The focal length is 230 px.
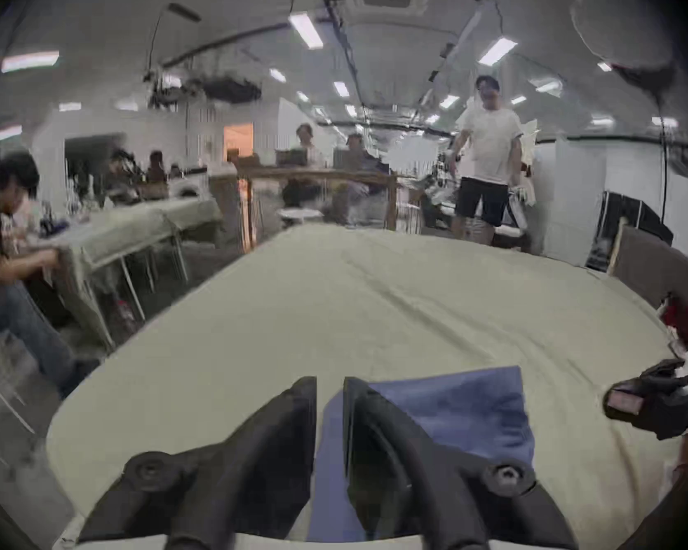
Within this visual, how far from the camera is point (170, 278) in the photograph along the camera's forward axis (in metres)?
1.565

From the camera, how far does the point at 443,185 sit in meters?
3.541

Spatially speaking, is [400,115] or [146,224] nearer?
[146,224]

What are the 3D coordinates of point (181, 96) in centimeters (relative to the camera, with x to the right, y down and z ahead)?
(-433.2, -498.6, 414.7)

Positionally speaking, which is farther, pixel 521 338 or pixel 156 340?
pixel 521 338

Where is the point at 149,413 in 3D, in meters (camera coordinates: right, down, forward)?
(-0.230, 0.166, 0.182)

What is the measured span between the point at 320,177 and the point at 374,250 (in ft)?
3.801

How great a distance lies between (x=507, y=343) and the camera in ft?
1.103

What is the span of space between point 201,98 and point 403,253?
779.1 centimetres

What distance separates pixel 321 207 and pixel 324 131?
622.4 cm

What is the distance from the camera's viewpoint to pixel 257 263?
628 millimetres

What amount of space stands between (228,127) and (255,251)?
24.397 ft

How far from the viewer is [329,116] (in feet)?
22.911

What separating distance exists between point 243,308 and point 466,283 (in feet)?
1.734

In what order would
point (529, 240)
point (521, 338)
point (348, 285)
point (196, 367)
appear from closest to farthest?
point (196, 367), point (521, 338), point (348, 285), point (529, 240)

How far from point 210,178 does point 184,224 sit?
888 millimetres

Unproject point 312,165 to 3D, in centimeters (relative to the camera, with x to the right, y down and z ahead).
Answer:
(-28.1, -102.1, 202.4)

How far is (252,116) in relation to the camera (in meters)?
5.530

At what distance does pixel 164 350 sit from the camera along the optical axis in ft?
0.927

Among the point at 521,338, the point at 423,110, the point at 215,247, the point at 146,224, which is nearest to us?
the point at 521,338

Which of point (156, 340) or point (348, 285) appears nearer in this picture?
point (156, 340)

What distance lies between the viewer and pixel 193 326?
34.8 centimetres

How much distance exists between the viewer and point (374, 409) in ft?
0.240
